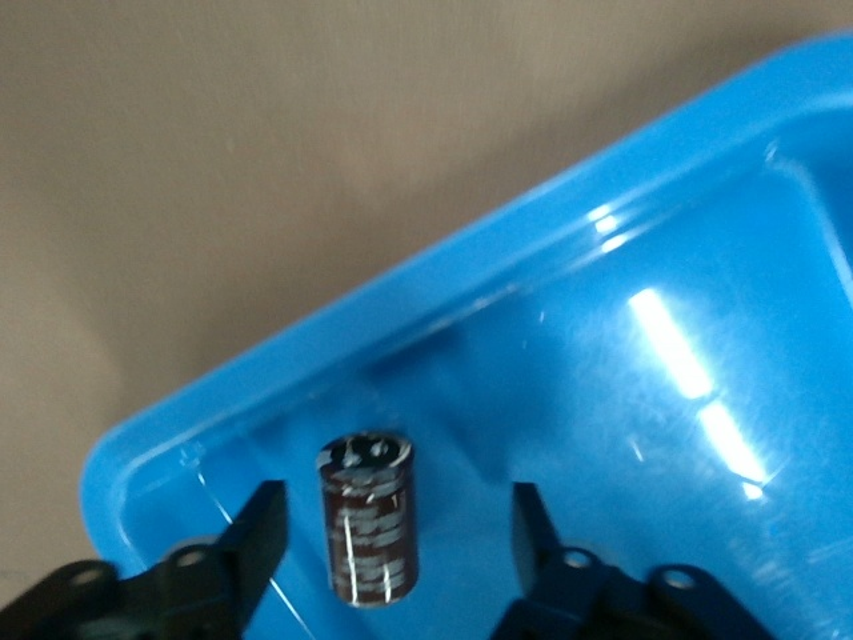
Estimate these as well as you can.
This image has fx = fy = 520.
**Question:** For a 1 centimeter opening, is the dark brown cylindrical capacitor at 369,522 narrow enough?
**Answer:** no

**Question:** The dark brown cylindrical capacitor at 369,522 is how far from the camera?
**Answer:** 13.5 centimeters

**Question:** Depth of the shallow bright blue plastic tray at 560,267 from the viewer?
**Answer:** 14.8 centimeters

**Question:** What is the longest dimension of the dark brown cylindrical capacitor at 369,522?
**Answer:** 4.7 centimeters

